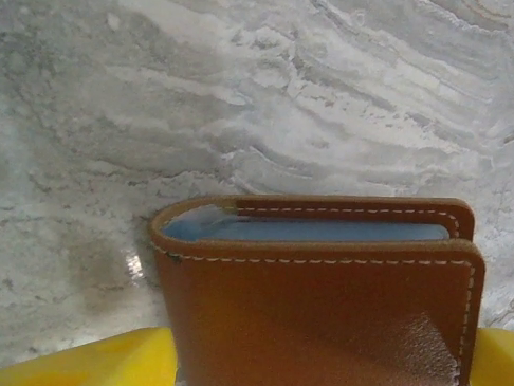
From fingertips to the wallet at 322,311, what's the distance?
About 13 mm from the wallet at 322,311.

